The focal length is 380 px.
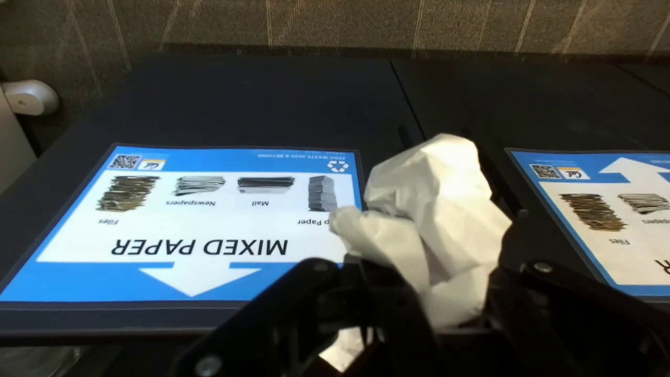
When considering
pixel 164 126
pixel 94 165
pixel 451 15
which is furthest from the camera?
pixel 451 15

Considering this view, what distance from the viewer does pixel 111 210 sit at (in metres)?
0.36

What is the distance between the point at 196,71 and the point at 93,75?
0.34 meters

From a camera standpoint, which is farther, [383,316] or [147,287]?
[147,287]

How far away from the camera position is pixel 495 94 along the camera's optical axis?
24.17 inches

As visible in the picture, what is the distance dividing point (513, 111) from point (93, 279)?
0.56 meters

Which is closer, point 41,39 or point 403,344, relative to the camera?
point 403,344

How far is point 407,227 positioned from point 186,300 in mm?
223

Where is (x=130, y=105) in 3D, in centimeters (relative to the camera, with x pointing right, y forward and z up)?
(-28.4, 52.9, 11.7)

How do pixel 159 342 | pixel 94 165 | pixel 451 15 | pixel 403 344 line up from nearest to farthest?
pixel 403 344 → pixel 159 342 → pixel 94 165 → pixel 451 15

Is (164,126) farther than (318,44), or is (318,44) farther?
(318,44)

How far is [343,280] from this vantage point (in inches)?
4.69

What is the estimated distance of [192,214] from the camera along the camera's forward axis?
358mm

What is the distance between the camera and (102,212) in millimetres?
355

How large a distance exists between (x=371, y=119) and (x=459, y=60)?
30.8cm

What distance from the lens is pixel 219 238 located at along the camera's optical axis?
337mm

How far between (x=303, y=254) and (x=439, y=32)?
611 mm

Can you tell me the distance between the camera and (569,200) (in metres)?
0.40

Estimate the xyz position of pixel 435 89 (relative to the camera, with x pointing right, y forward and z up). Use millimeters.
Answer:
(160, 618, 163)

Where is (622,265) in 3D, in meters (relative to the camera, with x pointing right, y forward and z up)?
(0.251, 0.336, -0.065)

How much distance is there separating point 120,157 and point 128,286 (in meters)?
0.19

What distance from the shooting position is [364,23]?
0.74 metres

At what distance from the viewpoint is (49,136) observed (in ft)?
2.93
